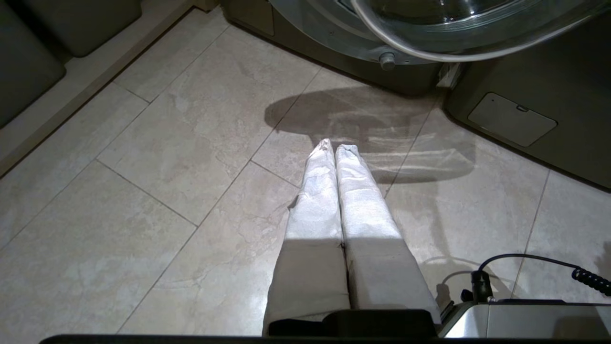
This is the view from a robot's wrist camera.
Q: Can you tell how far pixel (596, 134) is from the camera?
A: Roughly 667 mm from the viewpoint.
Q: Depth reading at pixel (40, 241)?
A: About 706 mm from the camera.
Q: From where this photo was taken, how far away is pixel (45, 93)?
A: Estimated at 812 mm.
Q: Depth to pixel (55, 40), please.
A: Looks like 816 mm.
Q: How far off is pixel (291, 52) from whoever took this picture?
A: About 950 mm from the camera.
